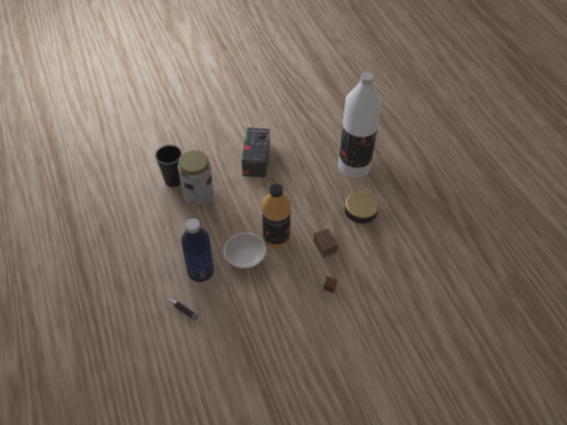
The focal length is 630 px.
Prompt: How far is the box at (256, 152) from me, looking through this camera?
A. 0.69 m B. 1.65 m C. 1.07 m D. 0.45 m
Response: B

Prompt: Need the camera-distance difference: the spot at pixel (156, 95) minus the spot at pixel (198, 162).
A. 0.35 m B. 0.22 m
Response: A

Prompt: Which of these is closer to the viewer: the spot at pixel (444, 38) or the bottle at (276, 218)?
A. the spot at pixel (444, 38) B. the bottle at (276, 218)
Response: B

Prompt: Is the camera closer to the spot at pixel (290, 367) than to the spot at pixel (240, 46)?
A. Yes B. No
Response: A

